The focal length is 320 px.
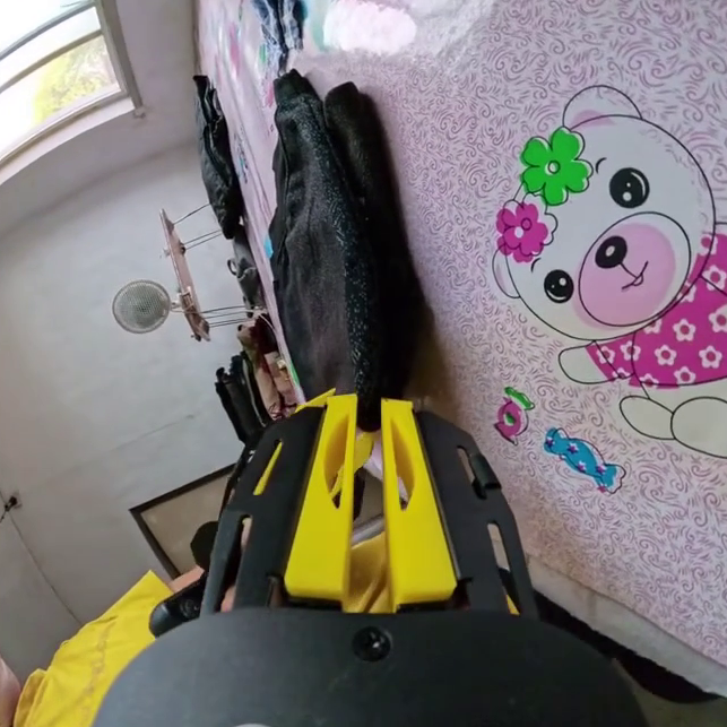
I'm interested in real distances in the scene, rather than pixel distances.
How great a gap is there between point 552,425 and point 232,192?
3.549ft

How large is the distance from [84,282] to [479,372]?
243.5 cm

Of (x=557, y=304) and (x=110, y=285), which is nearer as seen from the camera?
(x=557, y=304)

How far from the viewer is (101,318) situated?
161.5 centimetres

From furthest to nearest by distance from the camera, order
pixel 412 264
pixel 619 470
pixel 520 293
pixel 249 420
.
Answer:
pixel 249 420, pixel 412 264, pixel 520 293, pixel 619 470

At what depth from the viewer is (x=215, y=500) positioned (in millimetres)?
1787

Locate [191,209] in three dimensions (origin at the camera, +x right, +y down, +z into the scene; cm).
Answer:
(-112.8, -104.5, 181.5)

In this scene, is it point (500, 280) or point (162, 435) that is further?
point (162, 435)

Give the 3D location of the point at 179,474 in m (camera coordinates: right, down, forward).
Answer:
(-1.170, 0.674, 1.723)

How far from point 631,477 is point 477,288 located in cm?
11.6

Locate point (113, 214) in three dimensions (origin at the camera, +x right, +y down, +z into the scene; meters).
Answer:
(-1.692, -1.071, 1.656)

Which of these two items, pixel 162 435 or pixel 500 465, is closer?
pixel 500 465

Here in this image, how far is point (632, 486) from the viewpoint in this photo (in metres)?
0.096

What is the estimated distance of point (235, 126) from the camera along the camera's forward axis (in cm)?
65.0

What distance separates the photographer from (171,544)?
1.673m

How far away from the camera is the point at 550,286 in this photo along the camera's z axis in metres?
0.117

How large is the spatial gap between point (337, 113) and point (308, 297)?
22.1 cm

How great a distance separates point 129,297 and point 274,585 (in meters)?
1.306

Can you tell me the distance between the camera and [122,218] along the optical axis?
5.497 feet

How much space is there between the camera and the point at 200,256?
5.875ft

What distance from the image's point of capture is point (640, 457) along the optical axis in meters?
0.092

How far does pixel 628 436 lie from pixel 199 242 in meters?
1.948

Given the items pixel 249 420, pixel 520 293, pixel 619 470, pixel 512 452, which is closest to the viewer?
pixel 619 470
